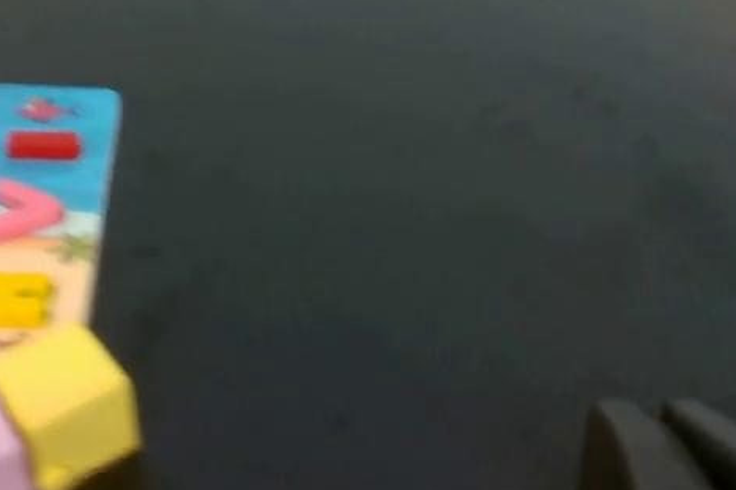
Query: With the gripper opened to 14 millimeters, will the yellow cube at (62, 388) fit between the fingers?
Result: No.
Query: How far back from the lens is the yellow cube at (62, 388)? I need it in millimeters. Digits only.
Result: 288
